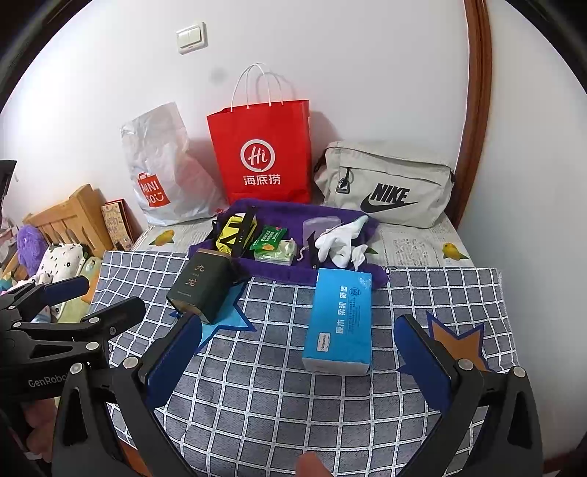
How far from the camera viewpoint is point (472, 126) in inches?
17.46

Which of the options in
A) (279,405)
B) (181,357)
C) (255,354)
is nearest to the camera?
(181,357)

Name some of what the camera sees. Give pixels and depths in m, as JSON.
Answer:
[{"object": "purple tray", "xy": [294, 211], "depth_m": 0.556}, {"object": "checked cloth", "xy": [257, 404], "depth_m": 0.259}]

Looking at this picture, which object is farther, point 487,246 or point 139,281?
point 487,246

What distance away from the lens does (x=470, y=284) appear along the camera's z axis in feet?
1.187

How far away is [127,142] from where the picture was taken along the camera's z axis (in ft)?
1.228

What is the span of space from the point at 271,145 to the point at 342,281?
34.3cm

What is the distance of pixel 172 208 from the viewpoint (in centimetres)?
51.7

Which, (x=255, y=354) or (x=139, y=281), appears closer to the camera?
(x=255, y=354)

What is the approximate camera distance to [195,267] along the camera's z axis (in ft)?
1.223

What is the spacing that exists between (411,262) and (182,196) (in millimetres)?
559

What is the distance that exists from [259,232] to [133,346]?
0.376m

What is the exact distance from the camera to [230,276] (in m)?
0.406

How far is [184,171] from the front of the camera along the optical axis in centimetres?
47.8

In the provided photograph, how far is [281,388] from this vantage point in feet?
0.906

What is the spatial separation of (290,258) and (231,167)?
11.33 inches

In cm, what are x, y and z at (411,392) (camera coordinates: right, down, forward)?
(15.8, 20.0, 24.1)

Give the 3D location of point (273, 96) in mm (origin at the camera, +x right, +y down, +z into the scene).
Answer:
(-66, -409, 503)
